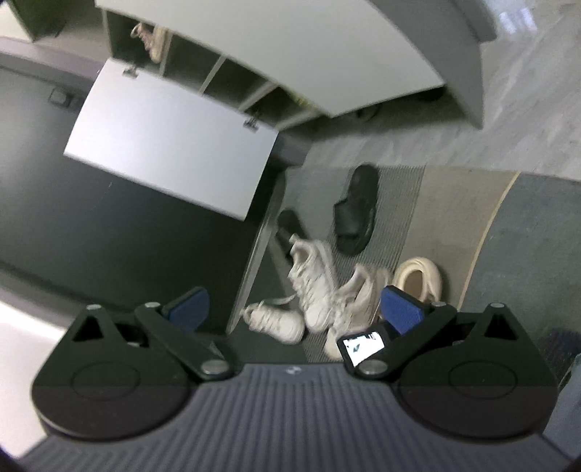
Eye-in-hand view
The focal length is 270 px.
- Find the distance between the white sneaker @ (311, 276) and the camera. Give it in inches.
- 30 in
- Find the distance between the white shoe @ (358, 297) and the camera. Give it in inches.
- 23 in
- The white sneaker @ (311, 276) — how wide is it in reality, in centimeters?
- 13 cm
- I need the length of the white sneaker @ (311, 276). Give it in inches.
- 11 in
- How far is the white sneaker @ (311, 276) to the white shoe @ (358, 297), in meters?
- 0.20 m
